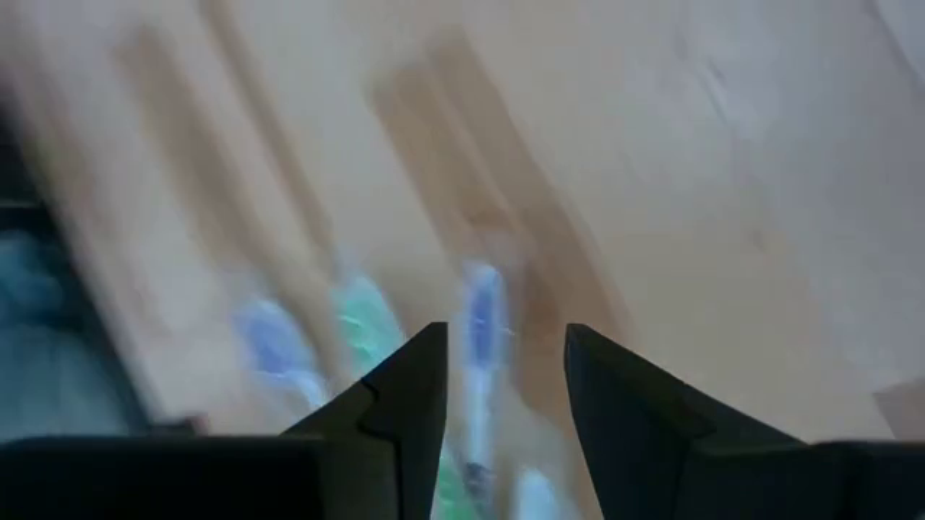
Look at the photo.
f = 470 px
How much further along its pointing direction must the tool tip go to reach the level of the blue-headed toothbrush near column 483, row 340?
Along the gripper's pointing direction, the blue-headed toothbrush near column 483, row 340 lies ahead of the fingertips by 3.8 centimeters.
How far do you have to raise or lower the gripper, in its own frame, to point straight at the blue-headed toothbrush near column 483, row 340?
In the gripper's own frame, the vertical correction needed to align with the blue-headed toothbrush near column 483, row 340 is 2.2 centimeters down.
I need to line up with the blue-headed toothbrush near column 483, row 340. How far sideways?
With respect to the gripper tips, the lateral displacement of the blue-headed toothbrush near column 483, row 340 is 0.3 centimeters to the left.
